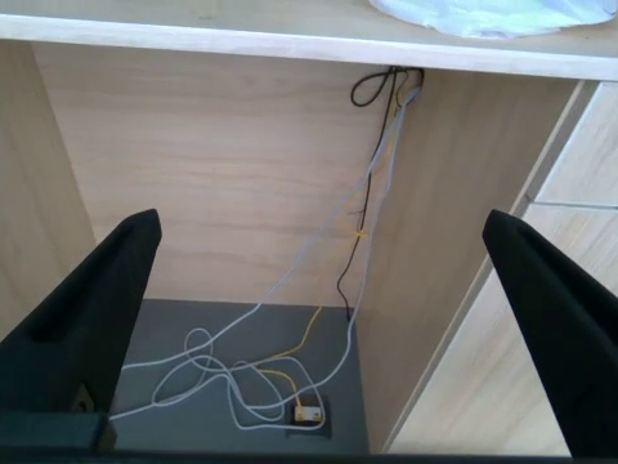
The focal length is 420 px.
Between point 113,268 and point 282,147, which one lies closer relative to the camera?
point 113,268

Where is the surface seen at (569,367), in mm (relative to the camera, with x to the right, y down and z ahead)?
(56, 29, 93)

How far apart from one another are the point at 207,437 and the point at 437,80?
93.2 centimetres

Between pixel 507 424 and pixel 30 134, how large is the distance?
1056 millimetres

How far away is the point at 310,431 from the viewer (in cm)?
104.4

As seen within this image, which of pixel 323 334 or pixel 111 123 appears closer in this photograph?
pixel 111 123

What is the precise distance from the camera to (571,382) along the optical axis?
93 millimetres

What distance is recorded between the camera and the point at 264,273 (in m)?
1.204

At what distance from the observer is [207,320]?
3.998 feet

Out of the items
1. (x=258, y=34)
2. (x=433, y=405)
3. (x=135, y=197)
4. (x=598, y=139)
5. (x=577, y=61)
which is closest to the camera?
(x=258, y=34)

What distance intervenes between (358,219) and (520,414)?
0.525 metres

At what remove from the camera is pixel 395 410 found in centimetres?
84.3

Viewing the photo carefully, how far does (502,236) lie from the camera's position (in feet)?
0.405

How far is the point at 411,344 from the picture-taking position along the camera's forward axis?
2.532ft

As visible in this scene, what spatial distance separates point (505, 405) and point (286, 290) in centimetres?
65.6

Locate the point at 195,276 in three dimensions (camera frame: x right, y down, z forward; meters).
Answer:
(-0.332, 0.129, 1.208)

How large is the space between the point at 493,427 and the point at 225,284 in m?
0.761

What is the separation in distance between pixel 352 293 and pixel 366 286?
101 mm

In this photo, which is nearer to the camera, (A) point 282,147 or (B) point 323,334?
(A) point 282,147

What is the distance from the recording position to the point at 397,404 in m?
0.836

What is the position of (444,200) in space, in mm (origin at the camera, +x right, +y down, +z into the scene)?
(208, -48, 667)

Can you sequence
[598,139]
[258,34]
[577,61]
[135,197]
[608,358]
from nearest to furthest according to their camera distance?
[608,358], [258,34], [577,61], [598,139], [135,197]

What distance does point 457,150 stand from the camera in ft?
2.071
